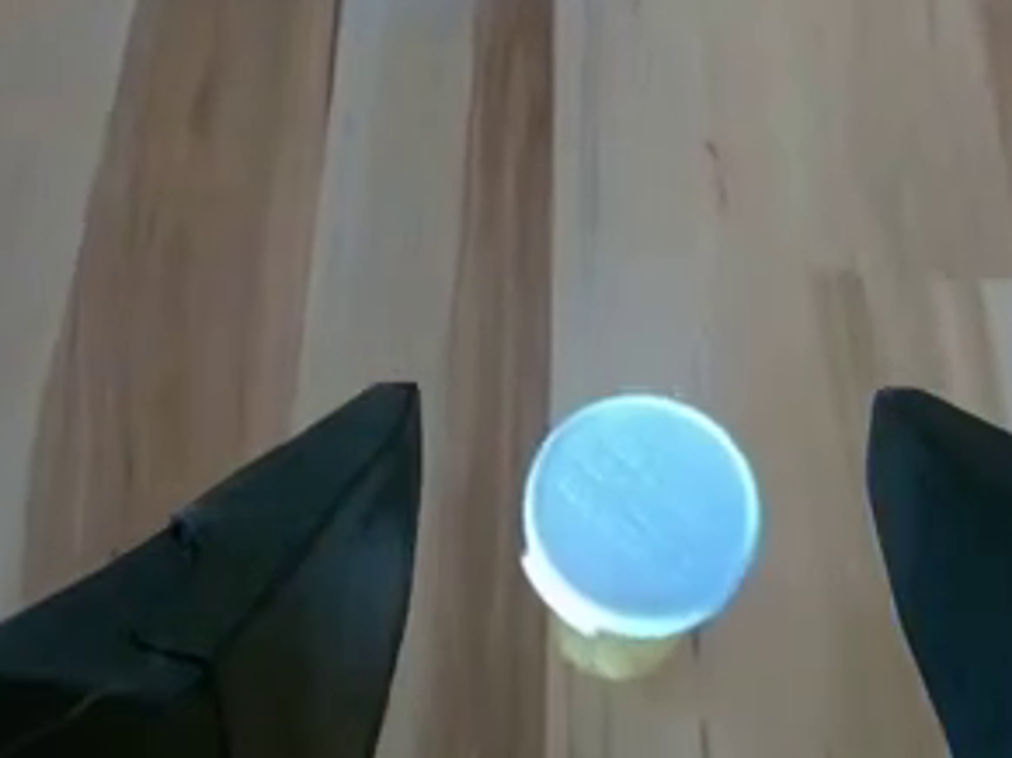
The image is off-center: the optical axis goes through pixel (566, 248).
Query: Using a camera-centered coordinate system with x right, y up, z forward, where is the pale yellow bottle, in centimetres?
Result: 0.9, -2.9, 12.2
